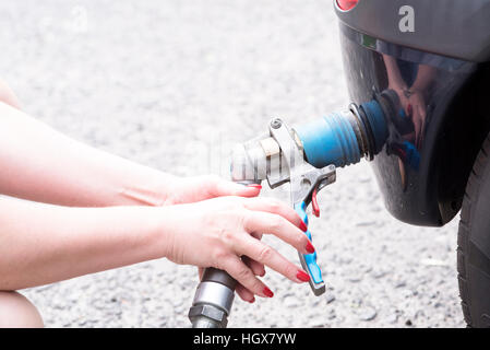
> Please estimate the real-world length of the gas filling nozzle at (305, 181), taking its longest visible dimension. Answer in centimetres.
32.3
> Could you tell me how far apart the gas filling nozzle at (305, 181) and the blue nozzle grip at (310, 257) really are? Answer in centimetres.
9.2
